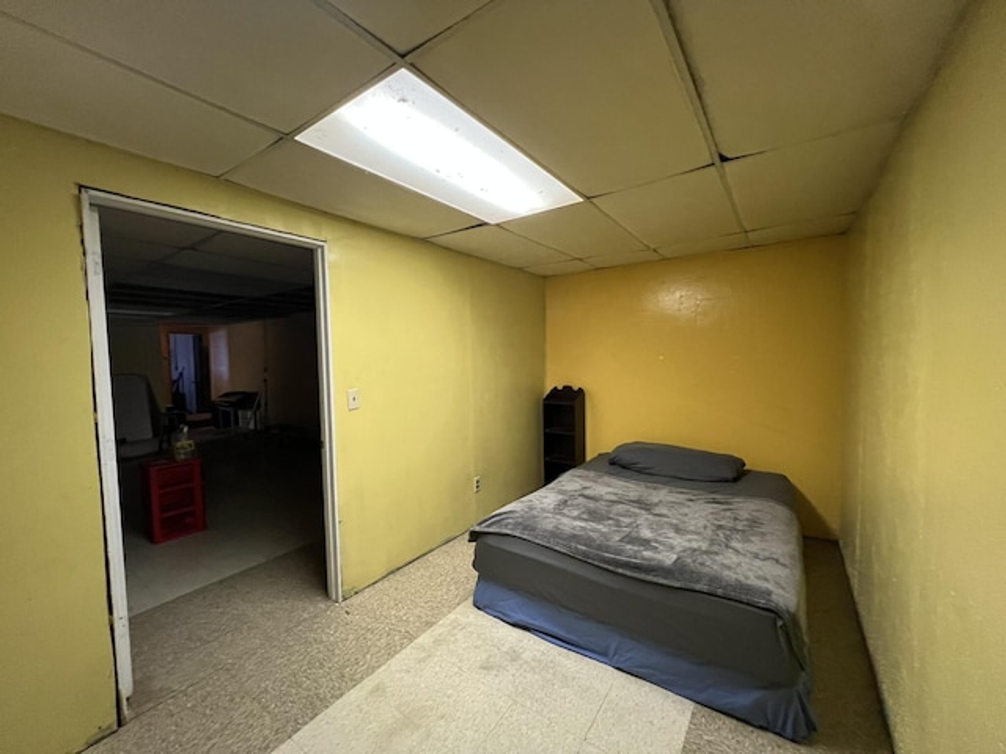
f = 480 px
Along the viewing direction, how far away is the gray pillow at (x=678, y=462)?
2.75 m
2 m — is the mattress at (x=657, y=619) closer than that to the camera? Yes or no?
yes
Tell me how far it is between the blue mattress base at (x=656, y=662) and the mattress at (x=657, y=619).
0.16 m
